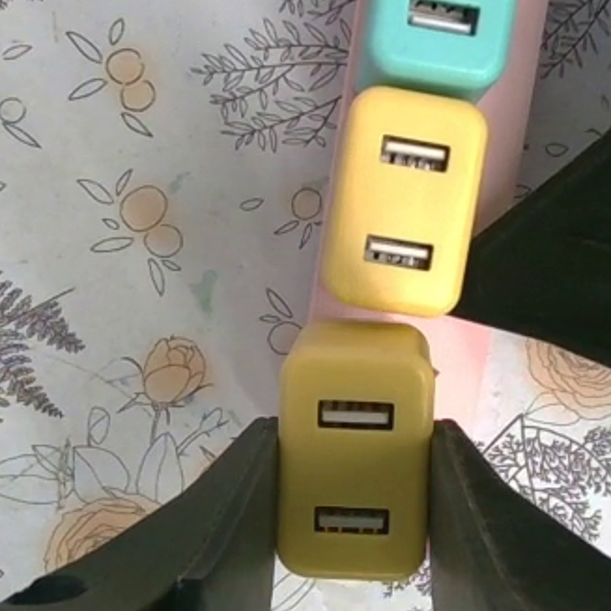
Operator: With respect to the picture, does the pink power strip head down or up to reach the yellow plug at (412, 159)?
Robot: Up.
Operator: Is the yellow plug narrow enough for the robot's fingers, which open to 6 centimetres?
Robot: Yes.
